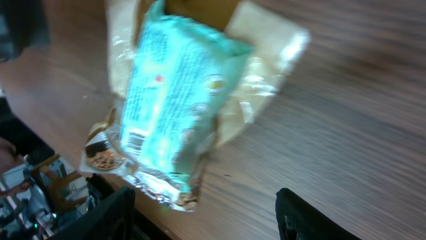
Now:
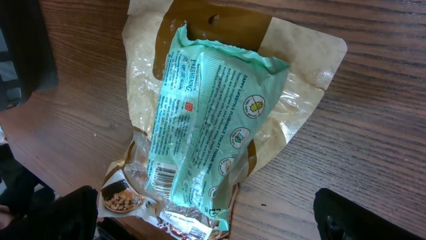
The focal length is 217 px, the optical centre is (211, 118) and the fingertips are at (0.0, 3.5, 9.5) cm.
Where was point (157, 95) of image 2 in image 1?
[133, 65]
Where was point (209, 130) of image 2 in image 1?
[174, 102]
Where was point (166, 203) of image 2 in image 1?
[139, 164]
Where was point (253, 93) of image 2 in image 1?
[214, 72]
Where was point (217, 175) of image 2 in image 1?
[179, 143]
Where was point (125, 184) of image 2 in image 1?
[107, 144]
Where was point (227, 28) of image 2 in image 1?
[201, 6]
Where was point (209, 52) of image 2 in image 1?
[179, 29]
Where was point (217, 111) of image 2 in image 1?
[182, 86]
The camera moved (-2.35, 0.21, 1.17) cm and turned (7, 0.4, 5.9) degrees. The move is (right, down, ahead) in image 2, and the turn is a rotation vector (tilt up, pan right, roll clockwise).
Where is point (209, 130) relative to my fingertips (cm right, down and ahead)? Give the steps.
Match in image 1: (174, 102)
Lens distortion: small
With the camera's turn undone = (174, 102) rotated by (-7, -0.4, -5.9) degrees = (172, 132)
Parallax in x = 172 − 209 = -37 px
Pixels from centre = 172 − 211 = -39 px
Depth = (focal length × move right − pixels from centre × move ahead) / parallax = (217 × (-2.35) − (-39) × 1.17) / (-37) = (-509.95 − (-45.63)) / (-37) = -464.32 / (-37) = 12.5 cm
Right of the camera = (x − centre x) × depth / focal length = (209 − 211) × 12.5 / 217 = -0.1 cm
Down from the camera = (y − centre y) × depth / focal length = (130 − 118) × 12.5 / 217 = 0.7 cm
Offset = (right, down, depth) − fingertips = (-0.1, 0.7, 12.5) − (0.0, 3.5, 9.5) = (-0.1, -2.8, 3.0) cm
If I closed now, would that point be between the fingertips? no
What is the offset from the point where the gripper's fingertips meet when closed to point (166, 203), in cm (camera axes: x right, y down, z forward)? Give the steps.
Match in image 1: (139, 164)
Lens distortion: small
With the camera's turn undone = (139, 164) rotated by (-7, -0.4, -5.9) degrees = (141, 200)
Parallax in x = 141 − 166 = -25 px
Pixels from centre = 141 − 211 = -70 px
Depth = (focal length × move right − pixels from centre × move ahead) / parallax = (217 × (-2.35) − (-70) × 1.17) / (-25) = (-509.95 − (-81.9)) / (-25) = -428.05 / (-25) = 17.1 cm
Right of the camera = (x − centre x) × depth / focal length = (166 − 211) × 17.1 / 217 = -3.5 cm
Down from the camera = (y − centre y) × depth / focal length = (203 − 118) × 17.1 / 217 = 6.7 cm
Offset = (right, down, depth) − fingertips = (-3.5, 6.7, 17.1) − (0.0, 3.5, 9.5) = (-3.5, 3.2, 7.6) cm
If I closed now, would that point be between the fingertips? no
